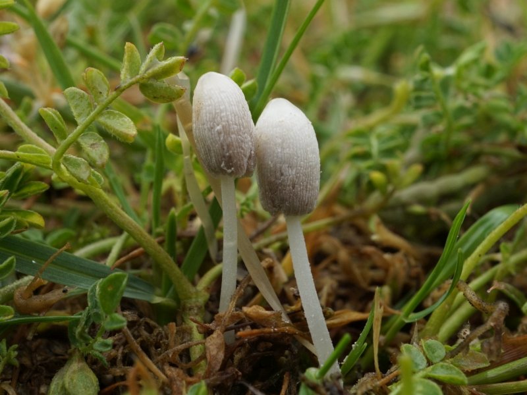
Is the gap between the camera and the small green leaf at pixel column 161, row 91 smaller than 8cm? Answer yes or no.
No.

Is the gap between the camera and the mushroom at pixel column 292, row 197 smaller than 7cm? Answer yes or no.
No.

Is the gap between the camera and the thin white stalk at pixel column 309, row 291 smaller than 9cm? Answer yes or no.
No.

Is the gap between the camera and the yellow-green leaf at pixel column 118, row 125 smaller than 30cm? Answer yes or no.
Yes.

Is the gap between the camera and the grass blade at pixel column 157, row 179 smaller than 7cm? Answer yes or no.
No.

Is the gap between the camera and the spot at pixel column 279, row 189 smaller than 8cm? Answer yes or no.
No.

